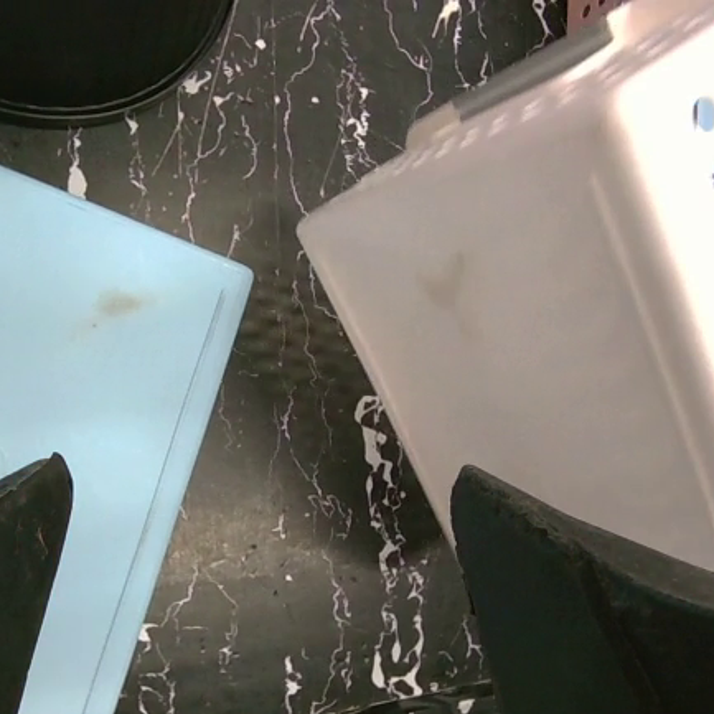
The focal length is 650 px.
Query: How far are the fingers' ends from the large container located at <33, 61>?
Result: 289 mm.
